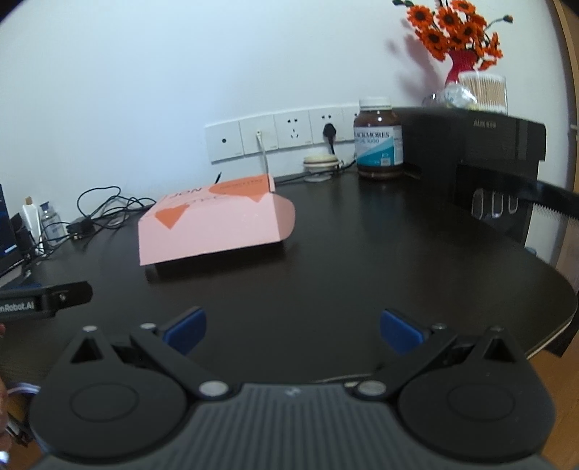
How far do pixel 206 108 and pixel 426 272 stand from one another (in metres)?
0.584

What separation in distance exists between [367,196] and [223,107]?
0.402 meters

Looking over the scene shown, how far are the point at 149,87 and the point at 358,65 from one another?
1.708ft

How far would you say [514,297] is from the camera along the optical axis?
6.32 inches

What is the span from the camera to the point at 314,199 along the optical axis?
43.1cm

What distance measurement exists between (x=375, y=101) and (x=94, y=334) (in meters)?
0.526

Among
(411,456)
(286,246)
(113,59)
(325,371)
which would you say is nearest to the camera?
(411,456)

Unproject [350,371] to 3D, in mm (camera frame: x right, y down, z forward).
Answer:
(35, 73, 143)

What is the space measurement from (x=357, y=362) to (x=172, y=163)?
0.624m

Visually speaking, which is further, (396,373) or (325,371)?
(325,371)

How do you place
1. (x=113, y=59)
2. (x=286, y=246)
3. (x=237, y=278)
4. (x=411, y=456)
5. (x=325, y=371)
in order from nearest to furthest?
(x=411, y=456) → (x=325, y=371) → (x=237, y=278) → (x=286, y=246) → (x=113, y=59)

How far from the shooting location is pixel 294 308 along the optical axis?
203mm

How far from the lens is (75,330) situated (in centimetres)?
19.7

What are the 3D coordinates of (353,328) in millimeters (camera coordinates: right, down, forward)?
(42, 56, 176)

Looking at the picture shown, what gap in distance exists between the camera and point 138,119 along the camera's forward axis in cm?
53.7

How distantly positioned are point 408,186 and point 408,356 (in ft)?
1.419

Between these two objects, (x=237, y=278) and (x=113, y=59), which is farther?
(x=113, y=59)

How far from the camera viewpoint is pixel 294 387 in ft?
0.189

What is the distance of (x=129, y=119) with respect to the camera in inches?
20.97

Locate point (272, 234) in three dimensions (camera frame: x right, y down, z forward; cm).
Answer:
(-2.0, -1.3, 28.5)

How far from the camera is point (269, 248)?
0.300m

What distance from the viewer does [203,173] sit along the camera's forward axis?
2.027ft

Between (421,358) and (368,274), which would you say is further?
(368,274)
